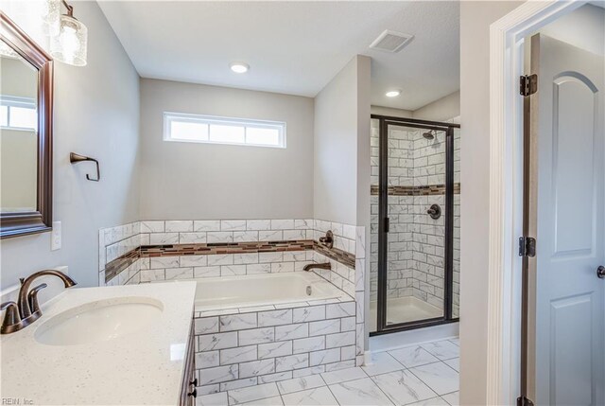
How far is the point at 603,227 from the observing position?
1.45 meters

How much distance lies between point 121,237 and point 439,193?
303cm

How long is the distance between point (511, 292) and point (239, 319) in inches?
65.5

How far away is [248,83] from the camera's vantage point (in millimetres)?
2961

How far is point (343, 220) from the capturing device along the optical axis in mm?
2582

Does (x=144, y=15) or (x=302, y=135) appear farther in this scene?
(x=302, y=135)

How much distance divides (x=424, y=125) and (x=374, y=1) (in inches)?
53.6

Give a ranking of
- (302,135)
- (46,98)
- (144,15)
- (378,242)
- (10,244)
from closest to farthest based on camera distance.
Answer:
(10,244) < (46,98) < (144,15) < (378,242) < (302,135)

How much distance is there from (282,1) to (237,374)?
251 centimetres

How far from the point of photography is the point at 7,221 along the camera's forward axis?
1.03 meters

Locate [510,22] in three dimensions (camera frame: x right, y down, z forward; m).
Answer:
(0.87, -0.75, 1.18)

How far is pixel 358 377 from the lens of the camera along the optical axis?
7.16 ft

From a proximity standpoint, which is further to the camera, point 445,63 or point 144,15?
point 445,63

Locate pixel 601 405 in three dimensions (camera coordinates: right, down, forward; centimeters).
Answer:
(152, 103, 145)

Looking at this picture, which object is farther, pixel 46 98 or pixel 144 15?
pixel 144 15

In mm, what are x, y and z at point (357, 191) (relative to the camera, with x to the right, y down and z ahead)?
(459, -94, 2367)

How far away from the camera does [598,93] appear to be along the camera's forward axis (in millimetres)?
1436

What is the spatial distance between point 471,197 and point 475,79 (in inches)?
21.8

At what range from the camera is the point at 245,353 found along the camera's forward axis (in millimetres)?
2070

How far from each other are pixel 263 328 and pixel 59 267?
51.5 inches

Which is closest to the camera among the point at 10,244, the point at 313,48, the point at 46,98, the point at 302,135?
the point at 10,244

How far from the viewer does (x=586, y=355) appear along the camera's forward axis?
4.61 feet

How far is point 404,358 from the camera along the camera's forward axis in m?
2.46
